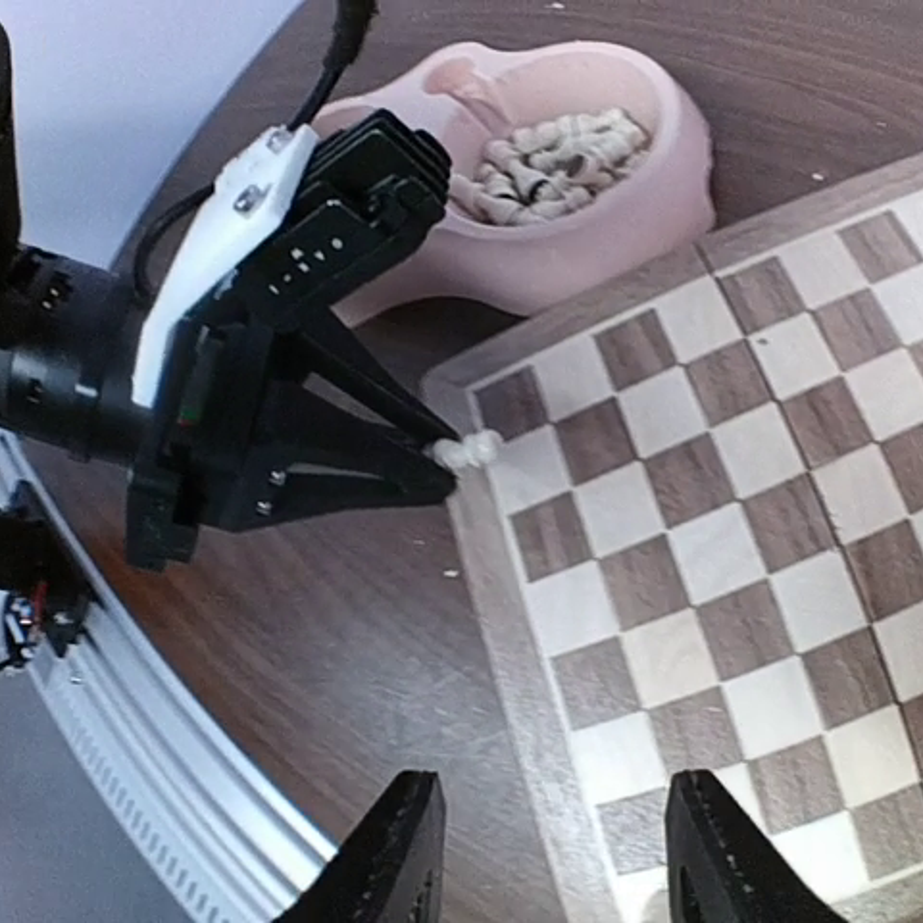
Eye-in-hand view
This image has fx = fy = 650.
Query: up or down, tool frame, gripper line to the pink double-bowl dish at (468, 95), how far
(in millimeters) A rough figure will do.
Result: Up 143 millimeters
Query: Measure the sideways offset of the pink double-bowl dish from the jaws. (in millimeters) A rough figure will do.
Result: Left 47 millimeters
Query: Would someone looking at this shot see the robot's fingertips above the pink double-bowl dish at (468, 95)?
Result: No
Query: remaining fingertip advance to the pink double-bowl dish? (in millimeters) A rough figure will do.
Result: 333 millimeters
